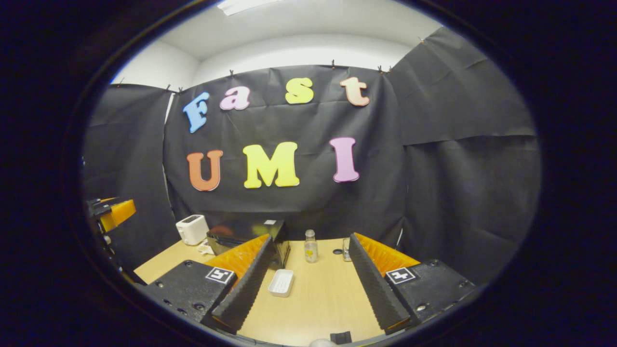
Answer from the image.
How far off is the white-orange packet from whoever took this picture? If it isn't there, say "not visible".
not visible
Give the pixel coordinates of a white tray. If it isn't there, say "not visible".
(281, 283)
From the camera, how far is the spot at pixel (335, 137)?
About 94.7 centimetres
